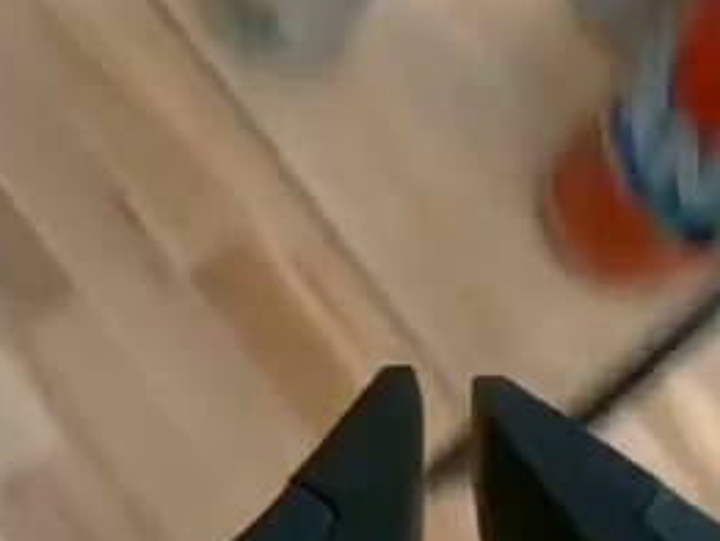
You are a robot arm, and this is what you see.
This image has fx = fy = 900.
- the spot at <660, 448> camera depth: 454 millimetres
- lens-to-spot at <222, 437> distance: 416 millimetres
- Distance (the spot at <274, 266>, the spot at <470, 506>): 149 millimetres
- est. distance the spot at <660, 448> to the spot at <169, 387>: 247 millimetres
